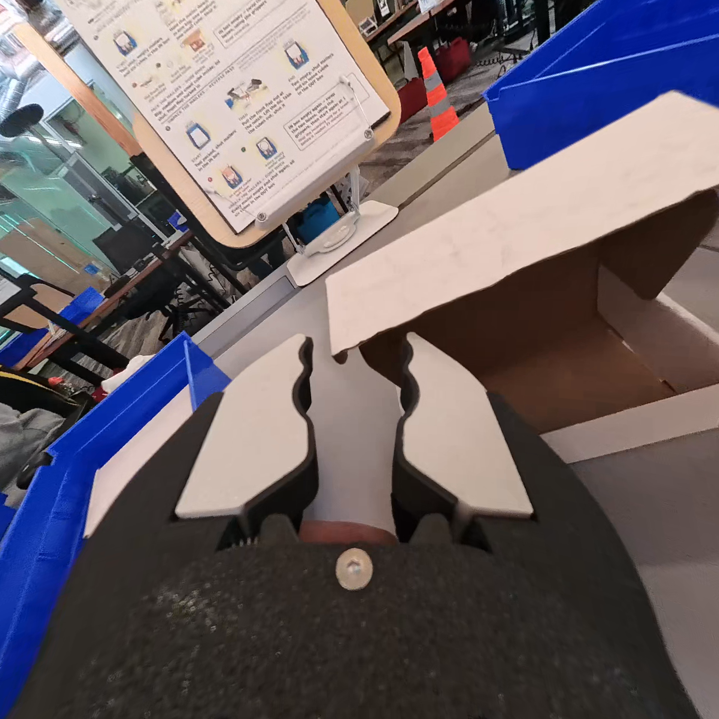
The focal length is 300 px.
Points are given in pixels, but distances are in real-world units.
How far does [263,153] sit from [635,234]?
0.456 m

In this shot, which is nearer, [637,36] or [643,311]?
[643,311]

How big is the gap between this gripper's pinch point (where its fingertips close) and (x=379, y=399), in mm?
155

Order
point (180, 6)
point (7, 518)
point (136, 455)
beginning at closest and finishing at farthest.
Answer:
1. point (136, 455)
2. point (180, 6)
3. point (7, 518)

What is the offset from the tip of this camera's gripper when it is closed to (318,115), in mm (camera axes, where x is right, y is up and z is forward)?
(-57, 338, 287)

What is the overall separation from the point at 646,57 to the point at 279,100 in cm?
40.6

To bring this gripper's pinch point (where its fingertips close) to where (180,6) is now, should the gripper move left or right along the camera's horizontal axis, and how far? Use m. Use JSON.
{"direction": "left", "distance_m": 0.243}

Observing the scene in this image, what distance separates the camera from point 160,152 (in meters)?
0.425

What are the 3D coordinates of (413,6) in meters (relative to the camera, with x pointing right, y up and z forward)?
(0.579, 3.804, 3.251)

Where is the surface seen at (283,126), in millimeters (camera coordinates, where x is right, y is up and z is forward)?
(-107, 329, 427)

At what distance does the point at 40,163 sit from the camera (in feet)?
14.278

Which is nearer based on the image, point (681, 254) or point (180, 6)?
point (681, 254)

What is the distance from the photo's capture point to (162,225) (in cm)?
385.2

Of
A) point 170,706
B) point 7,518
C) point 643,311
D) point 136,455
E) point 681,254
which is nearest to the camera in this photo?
point 170,706

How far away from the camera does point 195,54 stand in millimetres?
413

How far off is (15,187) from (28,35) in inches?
83.16

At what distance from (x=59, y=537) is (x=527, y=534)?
0.426 metres

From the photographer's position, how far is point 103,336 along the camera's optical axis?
4779mm

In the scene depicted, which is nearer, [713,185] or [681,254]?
[713,185]

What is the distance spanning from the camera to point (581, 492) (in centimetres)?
6.5

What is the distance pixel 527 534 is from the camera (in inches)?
2.26

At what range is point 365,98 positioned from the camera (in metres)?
0.432

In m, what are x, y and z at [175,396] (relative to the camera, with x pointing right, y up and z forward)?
(-0.236, -0.048, 0.387)

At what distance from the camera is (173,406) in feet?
1.227

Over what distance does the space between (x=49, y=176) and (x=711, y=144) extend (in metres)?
6.896

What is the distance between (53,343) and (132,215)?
3.968 feet

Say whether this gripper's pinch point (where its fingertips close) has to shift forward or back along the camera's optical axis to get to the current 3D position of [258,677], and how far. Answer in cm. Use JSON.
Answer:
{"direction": "back", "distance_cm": 10.4}
